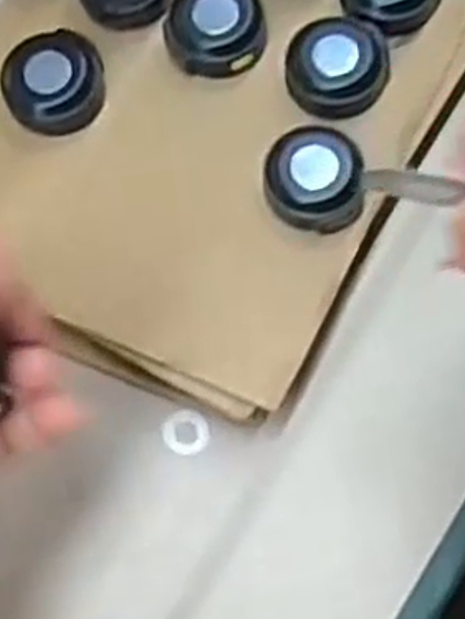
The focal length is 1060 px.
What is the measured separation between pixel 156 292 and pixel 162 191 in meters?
0.032

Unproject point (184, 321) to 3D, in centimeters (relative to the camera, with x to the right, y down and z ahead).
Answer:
(-1.4, 0.4, 31.0)

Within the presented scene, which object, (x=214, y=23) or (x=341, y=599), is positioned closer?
(x=341, y=599)

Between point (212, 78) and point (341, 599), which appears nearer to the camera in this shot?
point (341, 599)

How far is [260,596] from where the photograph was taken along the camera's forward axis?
0.981 feet

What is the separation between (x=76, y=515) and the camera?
0.311m

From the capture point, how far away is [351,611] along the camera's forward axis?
296 mm

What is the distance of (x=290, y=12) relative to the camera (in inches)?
13.27

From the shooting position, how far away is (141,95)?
331 millimetres

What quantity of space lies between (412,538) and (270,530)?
0.137ft

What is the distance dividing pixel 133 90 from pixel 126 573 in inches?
5.73

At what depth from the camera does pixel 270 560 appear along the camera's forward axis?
0.302m

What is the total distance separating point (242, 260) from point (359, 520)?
0.084 metres

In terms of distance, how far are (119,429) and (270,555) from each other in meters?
0.059

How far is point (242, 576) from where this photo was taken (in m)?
0.301

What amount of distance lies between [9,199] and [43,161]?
0.054 feet

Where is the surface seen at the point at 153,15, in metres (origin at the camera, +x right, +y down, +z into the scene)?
(-0.024, -0.090, 0.335)

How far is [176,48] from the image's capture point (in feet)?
1.085

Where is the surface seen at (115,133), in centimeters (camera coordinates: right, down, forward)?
(-3.5, -5.3, 32.9)

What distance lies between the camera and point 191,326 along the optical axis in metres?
0.309
